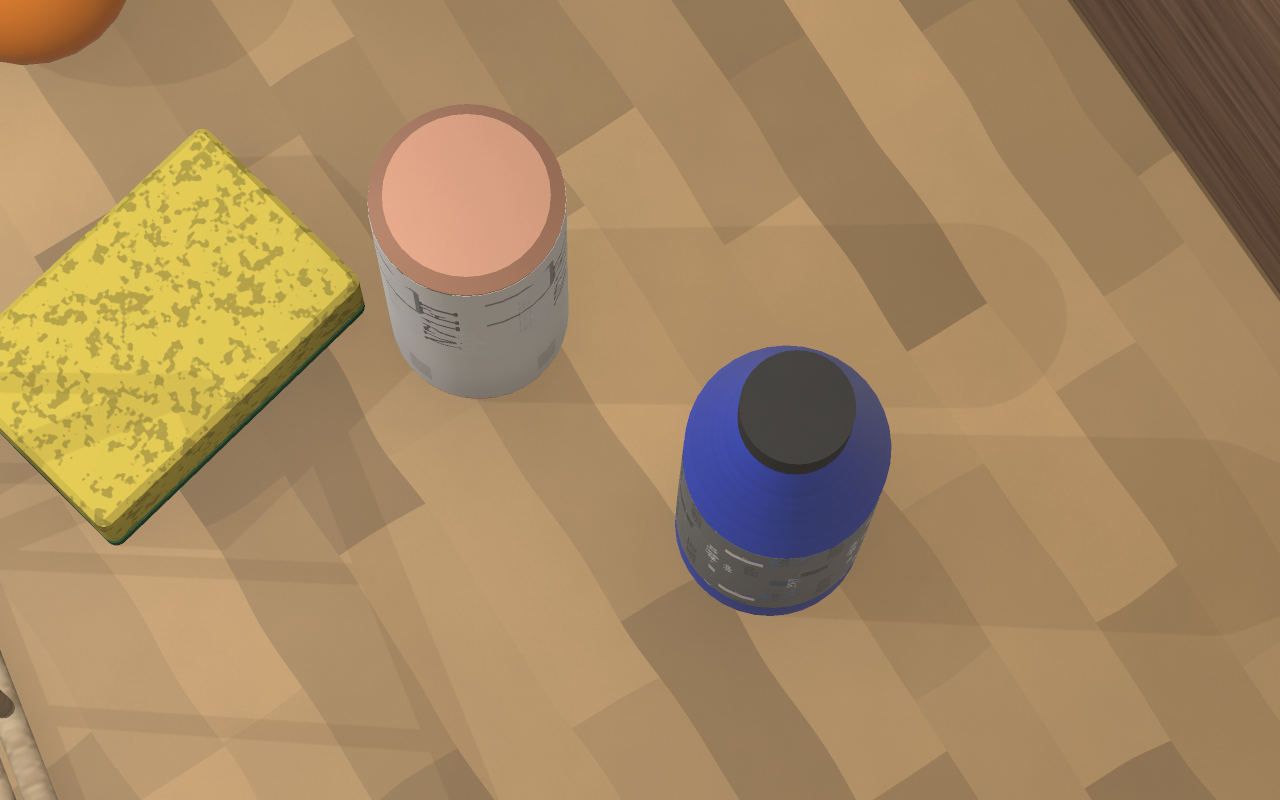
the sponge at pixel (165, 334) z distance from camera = 43.4 inches
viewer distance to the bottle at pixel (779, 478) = 38.9 inches
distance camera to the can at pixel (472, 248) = 39.6 inches
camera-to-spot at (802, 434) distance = 38.1 inches
